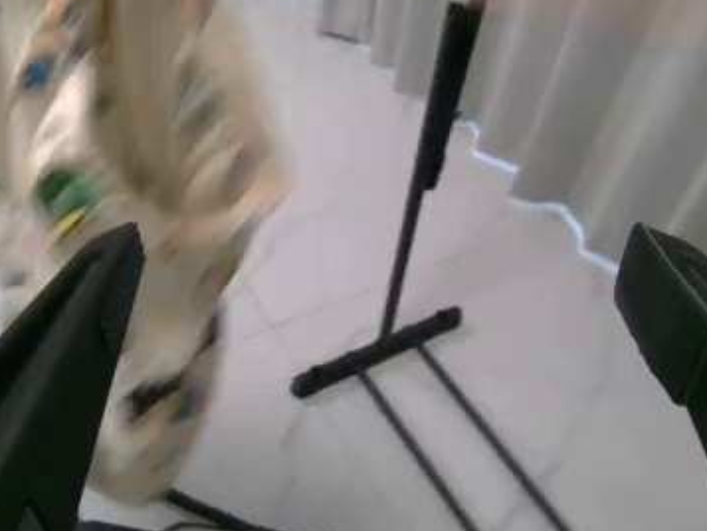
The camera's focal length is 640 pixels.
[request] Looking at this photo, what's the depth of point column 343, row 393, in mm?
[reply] I'd say 1249 mm.
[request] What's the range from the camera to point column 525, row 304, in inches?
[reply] Somewhere near 57.4 in.
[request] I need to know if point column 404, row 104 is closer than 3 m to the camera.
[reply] Yes
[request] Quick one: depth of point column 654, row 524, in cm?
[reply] About 114.4 cm from the camera.
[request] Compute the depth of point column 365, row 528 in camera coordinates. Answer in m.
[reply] Around 1.083 m.
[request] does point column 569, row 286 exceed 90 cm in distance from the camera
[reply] Yes
